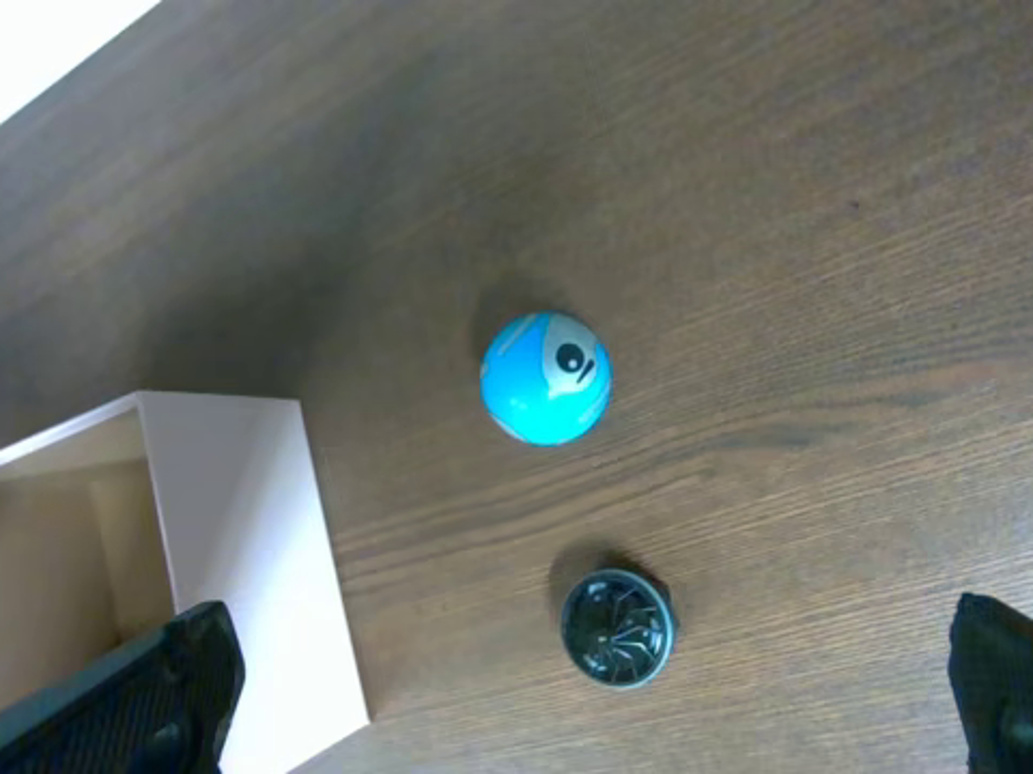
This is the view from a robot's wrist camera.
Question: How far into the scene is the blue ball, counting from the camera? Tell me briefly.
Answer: Depth: 12 inches.

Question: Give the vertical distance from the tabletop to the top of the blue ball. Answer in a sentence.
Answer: It reaches 2 inches.

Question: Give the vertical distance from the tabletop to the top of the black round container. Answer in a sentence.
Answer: It reaches 1 inch.

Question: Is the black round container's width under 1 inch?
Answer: No

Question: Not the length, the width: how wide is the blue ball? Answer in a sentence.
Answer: I'd put it at 2 inches.

